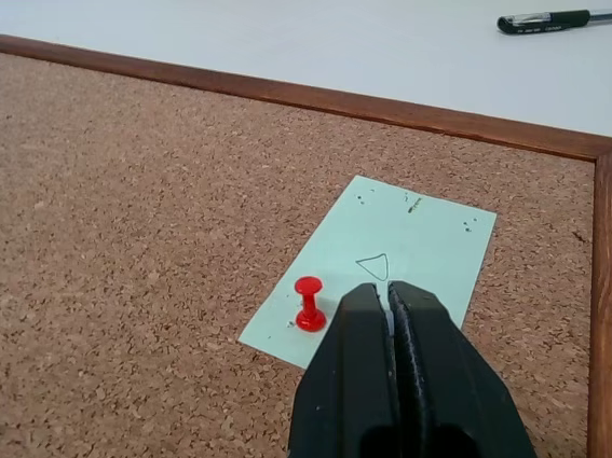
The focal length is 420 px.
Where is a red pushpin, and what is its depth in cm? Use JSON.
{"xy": [310, 304], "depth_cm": 10.5}
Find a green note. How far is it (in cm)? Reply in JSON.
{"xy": [420, 243], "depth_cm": 13.0}
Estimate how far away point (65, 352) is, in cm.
10.5
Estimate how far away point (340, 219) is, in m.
0.138
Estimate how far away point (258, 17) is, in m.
0.311
